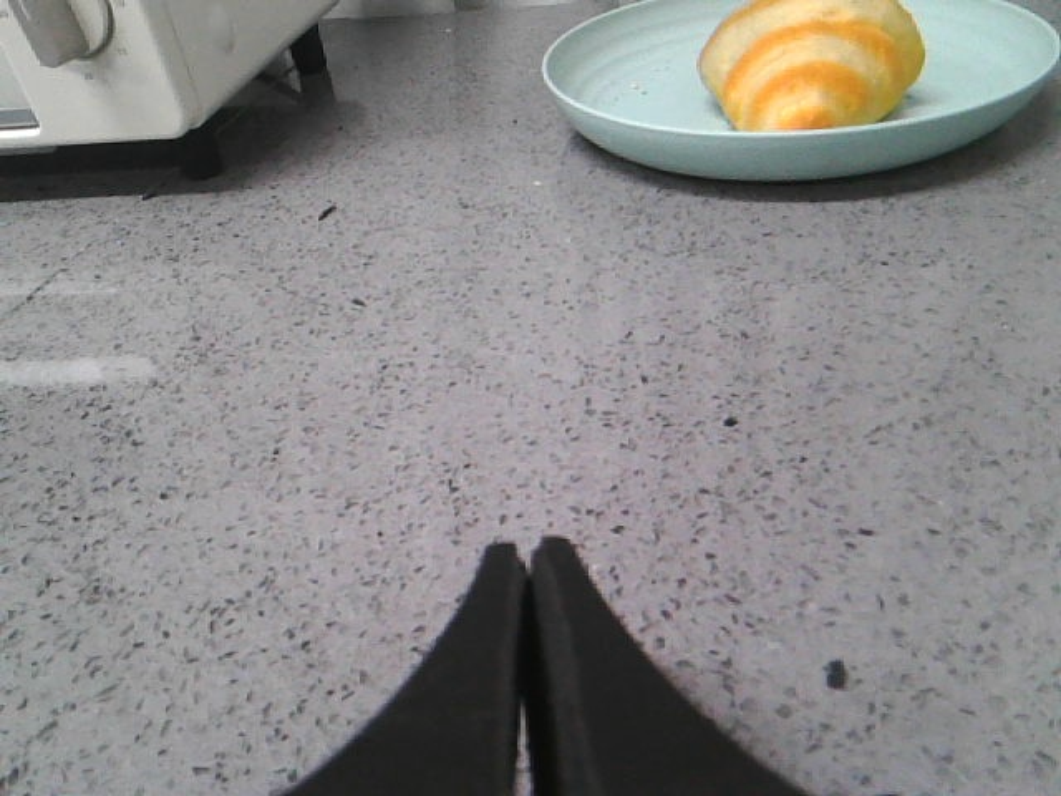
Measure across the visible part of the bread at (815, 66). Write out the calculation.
True size ≈ 8.5 cm
Edge pixels: (698, 66), (922, 66)
Size in pixels = 922 − 698 = 224 px
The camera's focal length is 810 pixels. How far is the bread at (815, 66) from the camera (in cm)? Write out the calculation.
Depth = focal length × true size ÷ size in pixels = 810 × 8.5 ÷ 224 = 30.7 cm
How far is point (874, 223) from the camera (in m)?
0.270
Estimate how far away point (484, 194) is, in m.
0.320
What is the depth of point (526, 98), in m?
0.405
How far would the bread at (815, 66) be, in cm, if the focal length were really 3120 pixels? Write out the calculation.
Depth = focal length × true size ÷ size in pixels = 3120 × 8.5 ÷ 224 = 118.4 cm
